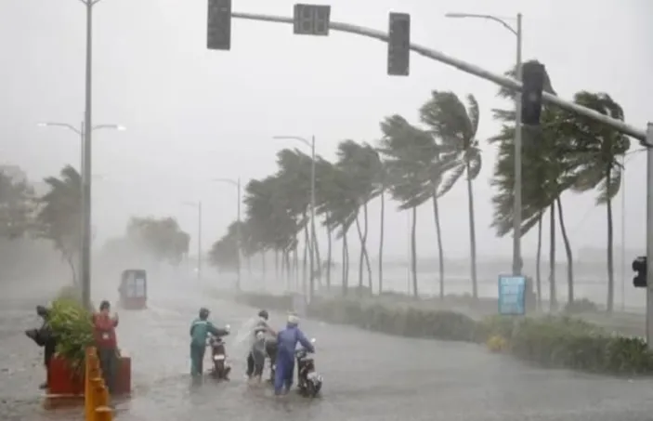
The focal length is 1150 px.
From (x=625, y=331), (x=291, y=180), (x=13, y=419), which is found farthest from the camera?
(x=291, y=180)

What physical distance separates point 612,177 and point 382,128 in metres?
18.0

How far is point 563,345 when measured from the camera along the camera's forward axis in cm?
2642

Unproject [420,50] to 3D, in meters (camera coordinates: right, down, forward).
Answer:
(1.56, -2.65, 19.08)

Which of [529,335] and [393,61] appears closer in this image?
[393,61]

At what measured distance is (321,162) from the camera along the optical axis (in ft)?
228

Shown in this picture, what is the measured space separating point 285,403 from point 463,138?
32346 millimetres

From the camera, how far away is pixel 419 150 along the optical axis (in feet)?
176

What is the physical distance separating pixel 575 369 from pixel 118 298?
1902 inches

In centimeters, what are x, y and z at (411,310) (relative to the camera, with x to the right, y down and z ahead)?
(303, 355, 4072)

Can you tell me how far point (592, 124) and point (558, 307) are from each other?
17.6 meters

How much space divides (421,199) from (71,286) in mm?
17860

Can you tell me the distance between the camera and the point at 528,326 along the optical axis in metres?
29.2

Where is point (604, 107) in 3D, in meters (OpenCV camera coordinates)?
(9.37, -3.48, 38.81)

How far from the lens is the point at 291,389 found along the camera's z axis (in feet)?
70.9

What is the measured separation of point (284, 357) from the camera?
20.3 metres

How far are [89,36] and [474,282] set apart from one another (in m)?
24.8

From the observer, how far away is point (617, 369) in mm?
24484

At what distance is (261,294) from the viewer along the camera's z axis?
71.7 meters

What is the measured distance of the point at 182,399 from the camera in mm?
20000

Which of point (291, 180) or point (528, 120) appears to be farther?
point (291, 180)

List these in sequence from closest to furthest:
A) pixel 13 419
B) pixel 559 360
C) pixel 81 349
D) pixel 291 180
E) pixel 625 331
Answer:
1. pixel 13 419
2. pixel 81 349
3. pixel 559 360
4. pixel 625 331
5. pixel 291 180

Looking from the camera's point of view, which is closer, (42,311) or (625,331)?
(42,311)
